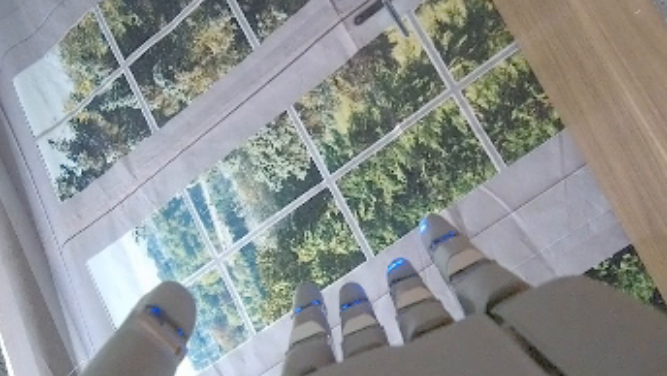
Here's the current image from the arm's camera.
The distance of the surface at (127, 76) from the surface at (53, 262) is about 29.7 cm.
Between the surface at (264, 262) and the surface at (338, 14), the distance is 33.0 cm.
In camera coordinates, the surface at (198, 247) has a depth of 63.8 cm.
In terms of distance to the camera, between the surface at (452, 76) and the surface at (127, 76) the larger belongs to the surface at (127, 76).
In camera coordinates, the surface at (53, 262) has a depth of 70.5 cm.
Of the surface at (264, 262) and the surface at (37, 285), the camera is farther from the surface at (37, 285).
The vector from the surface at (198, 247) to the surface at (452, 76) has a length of 41.4 cm.
